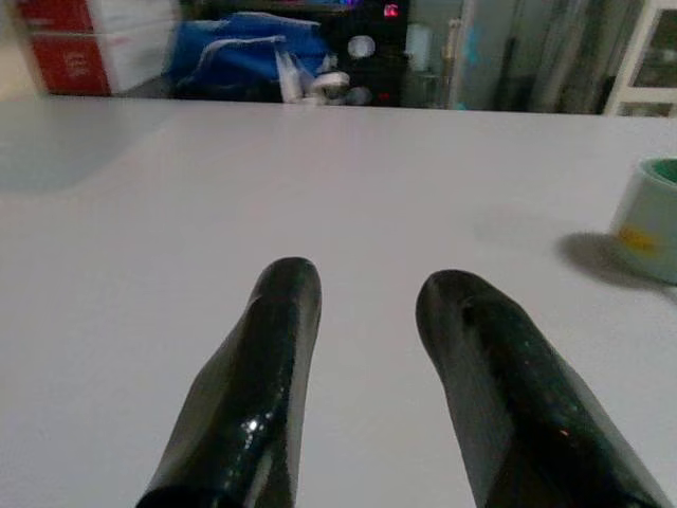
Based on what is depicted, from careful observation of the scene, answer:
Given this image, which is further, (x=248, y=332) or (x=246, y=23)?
(x=246, y=23)

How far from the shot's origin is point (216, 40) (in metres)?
0.811

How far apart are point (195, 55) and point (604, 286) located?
2.626ft

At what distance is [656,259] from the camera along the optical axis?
0.327 metres

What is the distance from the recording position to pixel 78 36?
795 millimetres

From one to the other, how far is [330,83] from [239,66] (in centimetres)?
18.1

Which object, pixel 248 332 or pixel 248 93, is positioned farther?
pixel 248 93

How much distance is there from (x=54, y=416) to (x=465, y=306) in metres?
0.235

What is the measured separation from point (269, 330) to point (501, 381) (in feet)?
0.119

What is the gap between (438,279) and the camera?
0.094 metres

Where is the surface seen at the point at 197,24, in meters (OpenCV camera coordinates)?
(-0.273, -0.430, 0.816)

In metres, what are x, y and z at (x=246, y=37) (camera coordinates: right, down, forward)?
(-0.177, -0.406, 0.816)

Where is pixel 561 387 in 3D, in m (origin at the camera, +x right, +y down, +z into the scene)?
(0.032, 0.020, 0.061)

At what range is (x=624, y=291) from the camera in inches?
12.76

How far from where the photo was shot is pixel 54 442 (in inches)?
8.23

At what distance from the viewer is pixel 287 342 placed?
0.066m

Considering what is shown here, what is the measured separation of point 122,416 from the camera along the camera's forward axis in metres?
0.221

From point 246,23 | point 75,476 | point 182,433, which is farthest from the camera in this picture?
point 246,23

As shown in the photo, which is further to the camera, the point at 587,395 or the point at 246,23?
the point at 246,23

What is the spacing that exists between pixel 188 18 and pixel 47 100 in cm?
32.3

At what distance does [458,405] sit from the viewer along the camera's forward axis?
8.1 centimetres

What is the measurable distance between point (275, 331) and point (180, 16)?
1.036 meters

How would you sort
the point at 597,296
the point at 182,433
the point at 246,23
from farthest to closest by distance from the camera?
the point at 246,23 > the point at 597,296 > the point at 182,433
